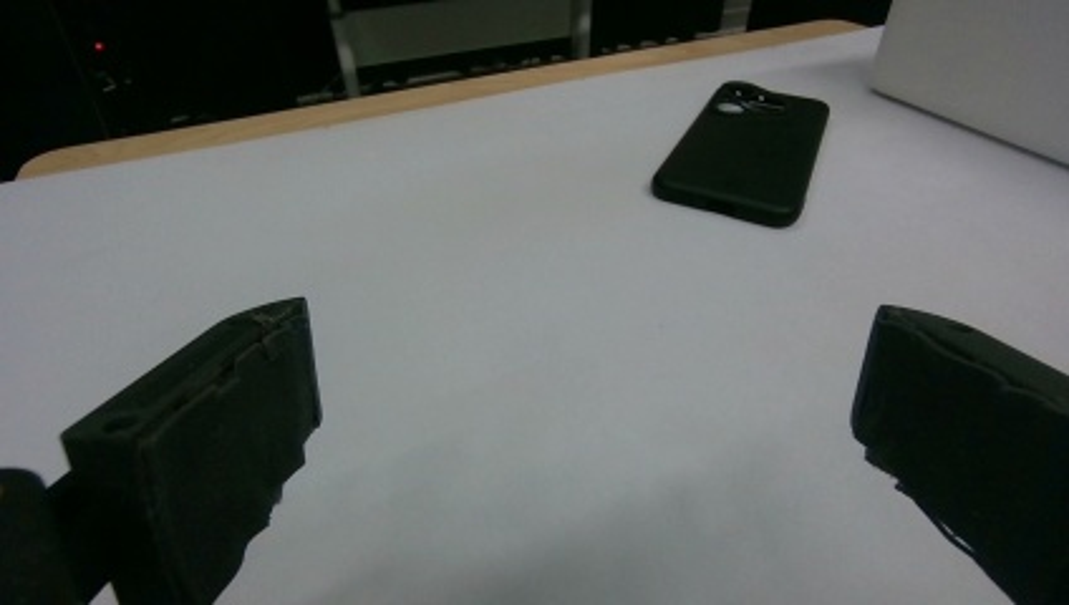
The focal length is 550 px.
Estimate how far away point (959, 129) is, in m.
0.36
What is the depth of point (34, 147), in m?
1.11
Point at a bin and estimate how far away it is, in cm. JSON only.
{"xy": [984, 61], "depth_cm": 33.7}
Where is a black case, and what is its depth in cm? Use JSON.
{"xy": [742, 152], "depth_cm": 31.6}
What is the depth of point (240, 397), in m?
0.07
